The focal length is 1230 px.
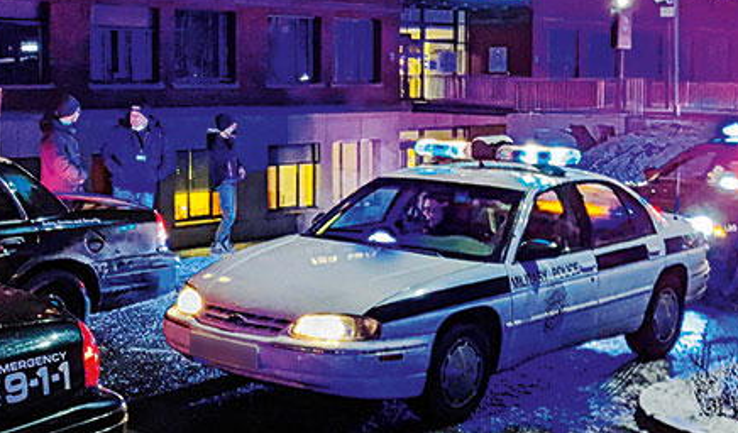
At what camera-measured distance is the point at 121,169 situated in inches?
738

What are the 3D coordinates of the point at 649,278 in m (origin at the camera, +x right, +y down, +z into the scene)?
(2.14, 0.47, 9.59)

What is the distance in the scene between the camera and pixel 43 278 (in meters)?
9.25

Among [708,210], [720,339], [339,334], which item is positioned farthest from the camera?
[708,210]

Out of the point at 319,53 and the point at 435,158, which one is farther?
the point at 319,53

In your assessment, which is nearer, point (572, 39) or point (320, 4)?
point (320, 4)

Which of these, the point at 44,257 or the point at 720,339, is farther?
the point at 720,339

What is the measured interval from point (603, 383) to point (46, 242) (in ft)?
14.0

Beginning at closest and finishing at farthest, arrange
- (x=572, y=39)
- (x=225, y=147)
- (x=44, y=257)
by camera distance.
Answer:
(x=44, y=257) < (x=225, y=147) < (x=572, y=39)

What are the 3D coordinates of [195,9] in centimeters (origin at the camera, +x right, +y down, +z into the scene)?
(-313, -374, 2199)

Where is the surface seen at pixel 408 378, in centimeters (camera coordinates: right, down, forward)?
(24, 98, 744)

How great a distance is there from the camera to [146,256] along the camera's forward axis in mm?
10166

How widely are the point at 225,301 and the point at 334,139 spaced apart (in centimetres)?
1665

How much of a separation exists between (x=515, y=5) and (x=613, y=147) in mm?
8976

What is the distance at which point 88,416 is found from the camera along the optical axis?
5164 millimetres

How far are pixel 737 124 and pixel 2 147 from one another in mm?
10724

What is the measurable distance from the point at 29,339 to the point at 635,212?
580cm

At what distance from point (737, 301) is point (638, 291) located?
3.64 metres

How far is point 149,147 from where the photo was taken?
1710 cm

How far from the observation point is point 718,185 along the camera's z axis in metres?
13.0

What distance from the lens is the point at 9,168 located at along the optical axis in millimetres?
9163

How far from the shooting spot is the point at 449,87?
34.7 m

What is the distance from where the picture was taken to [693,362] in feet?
32.2
